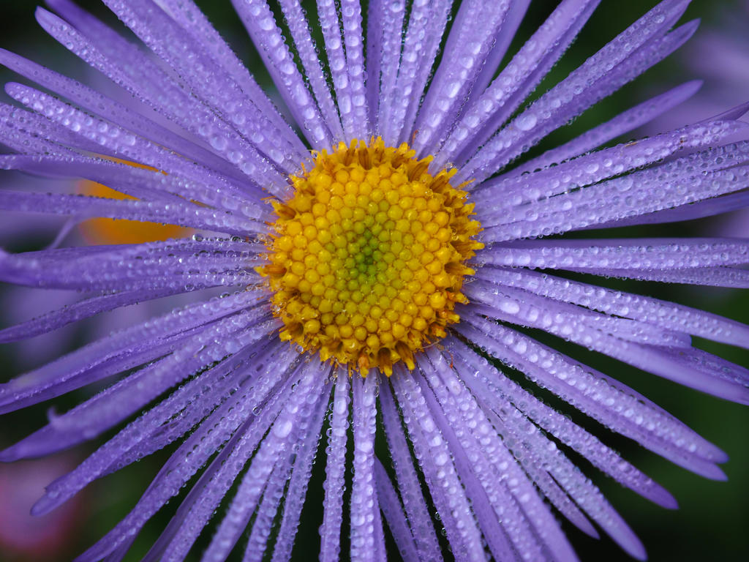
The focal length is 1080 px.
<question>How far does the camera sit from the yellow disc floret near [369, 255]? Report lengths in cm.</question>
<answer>about 6.9 centimetres</answer>
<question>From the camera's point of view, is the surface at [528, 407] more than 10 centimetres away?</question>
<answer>no</answer>
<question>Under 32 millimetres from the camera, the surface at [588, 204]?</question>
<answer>no</answer>
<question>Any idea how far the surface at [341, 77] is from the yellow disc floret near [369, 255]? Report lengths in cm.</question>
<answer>about 1.2 centimetres</answer>
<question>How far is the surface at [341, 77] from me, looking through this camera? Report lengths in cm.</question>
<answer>about 7.0 centimetres</answer>
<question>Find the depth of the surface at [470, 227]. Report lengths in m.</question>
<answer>about 0.070 metres</answer>
